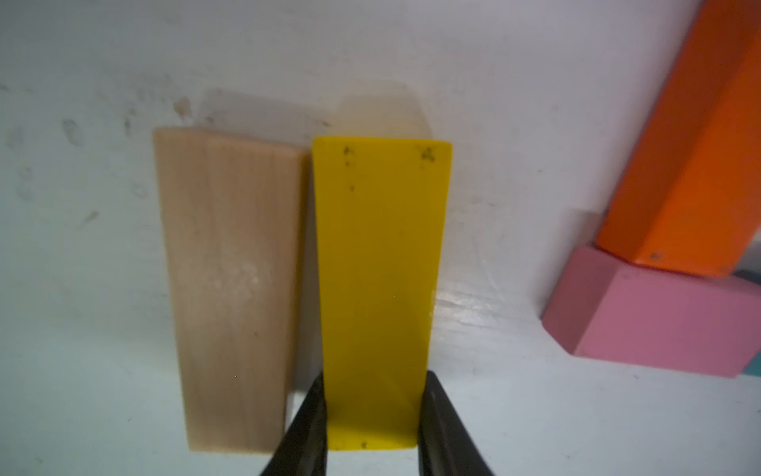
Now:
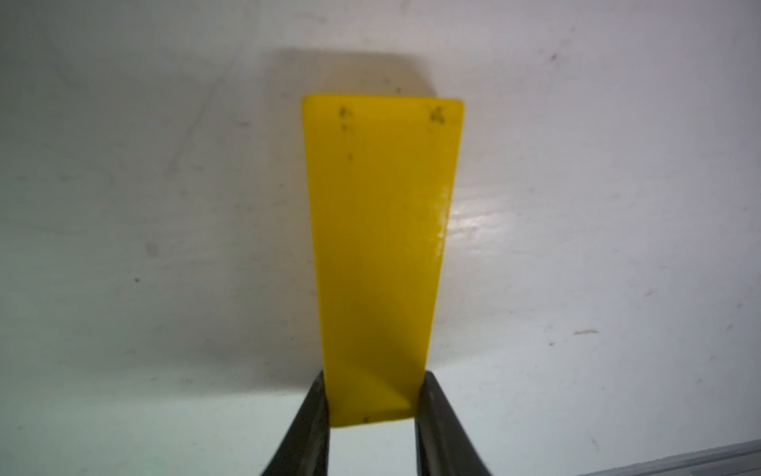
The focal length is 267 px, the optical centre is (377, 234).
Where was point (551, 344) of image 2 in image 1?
out of view
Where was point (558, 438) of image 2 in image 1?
out of view
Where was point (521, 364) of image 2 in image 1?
out of view
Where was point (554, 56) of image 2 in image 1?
[578, 461]
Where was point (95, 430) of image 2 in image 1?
out of view
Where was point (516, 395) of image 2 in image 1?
out of view
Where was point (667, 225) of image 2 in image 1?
out of view
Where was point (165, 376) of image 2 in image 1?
out of view
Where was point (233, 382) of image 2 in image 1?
out of view
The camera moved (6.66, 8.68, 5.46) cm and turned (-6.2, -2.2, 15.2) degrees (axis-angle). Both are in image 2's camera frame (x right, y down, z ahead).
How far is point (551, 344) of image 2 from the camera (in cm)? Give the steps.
Match in image 1: out of view, so can't triangulate
Depth ~ 10.1 cm
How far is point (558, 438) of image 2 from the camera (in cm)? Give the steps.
Match in image 1: out of view, so can't triangulate
Depth ~ 13.5 cm
